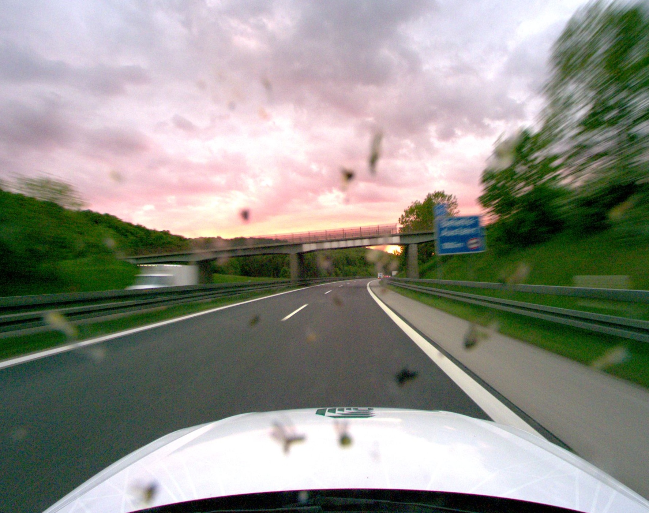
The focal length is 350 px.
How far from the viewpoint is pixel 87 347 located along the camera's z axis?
26.2ft

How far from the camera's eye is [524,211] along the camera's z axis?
26112 millimetres

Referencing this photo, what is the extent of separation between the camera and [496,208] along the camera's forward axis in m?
25.3

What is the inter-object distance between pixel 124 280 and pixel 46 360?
39.4 meters

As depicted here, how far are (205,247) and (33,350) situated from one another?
43215 millimetres

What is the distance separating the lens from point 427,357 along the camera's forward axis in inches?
254

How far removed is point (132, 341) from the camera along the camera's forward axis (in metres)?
8.65

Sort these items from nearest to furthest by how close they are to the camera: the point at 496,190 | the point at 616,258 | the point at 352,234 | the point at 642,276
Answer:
the point at 642,276
the point at 616,258
the point at 496,190
the point at 352,234

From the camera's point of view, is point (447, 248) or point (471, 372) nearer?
point (471, 372)

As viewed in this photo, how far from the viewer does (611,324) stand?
5.56m

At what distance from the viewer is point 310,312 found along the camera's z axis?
48.5ft

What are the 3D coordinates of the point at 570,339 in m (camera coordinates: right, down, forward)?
(4.72, 1.56, 6.50)

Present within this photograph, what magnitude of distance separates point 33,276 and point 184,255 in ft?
63.4

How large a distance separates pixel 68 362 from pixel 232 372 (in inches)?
133

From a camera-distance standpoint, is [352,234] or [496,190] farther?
[352,234]

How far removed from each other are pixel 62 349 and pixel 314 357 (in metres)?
5.52

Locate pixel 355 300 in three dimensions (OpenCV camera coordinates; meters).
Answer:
(1.97, 2.68, 21.80)

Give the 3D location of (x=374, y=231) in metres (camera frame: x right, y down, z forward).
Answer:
(6.43, -3.08, 44.95)

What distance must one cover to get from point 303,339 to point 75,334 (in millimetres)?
6269

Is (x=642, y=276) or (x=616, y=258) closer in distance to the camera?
(x=642, y=276)

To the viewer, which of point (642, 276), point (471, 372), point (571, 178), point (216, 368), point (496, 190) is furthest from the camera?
point (496, 190)

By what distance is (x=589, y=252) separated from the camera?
1460 centimetres

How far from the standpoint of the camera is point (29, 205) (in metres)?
31.6
